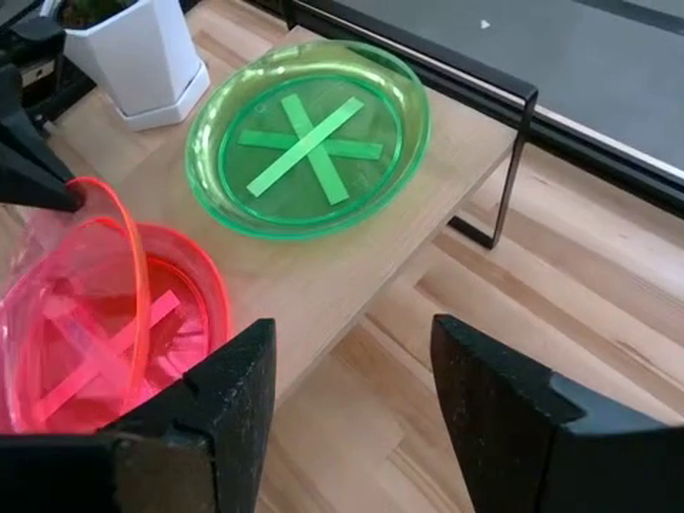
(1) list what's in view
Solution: A green plate, pink-red plates, a white planter, a small wooden stand with a black metal leg, and black gripper parts.
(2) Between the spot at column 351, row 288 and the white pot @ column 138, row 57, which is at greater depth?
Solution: The white pot @ column 138, row 57
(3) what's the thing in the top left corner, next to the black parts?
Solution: a white faceted plant pot
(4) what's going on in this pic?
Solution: A wrist camera looks down between black gripper fingers at translucent green and pink plates with tape strips on them, on and around a small wooden stand, while another black gripper holds a pink plate at the left.
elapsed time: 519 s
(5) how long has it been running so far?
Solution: 519 s
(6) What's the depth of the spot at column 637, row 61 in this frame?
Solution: 1588 mm
